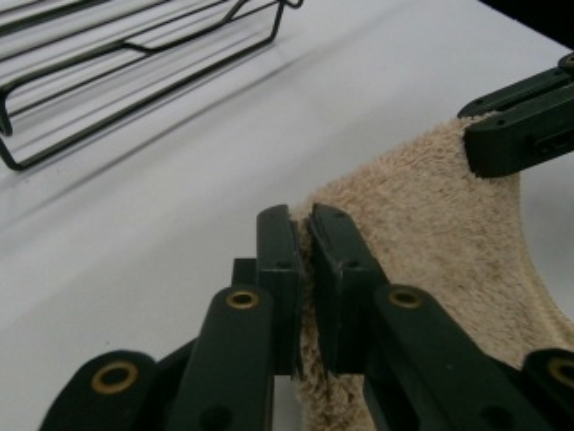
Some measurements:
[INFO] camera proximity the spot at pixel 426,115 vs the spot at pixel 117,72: the spot at pixel 117,72
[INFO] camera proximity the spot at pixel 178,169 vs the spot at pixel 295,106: the spot at pixel 178,169
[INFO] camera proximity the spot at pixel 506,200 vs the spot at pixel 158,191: the spot at pixel 506,200
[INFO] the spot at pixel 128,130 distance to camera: 0.21 m
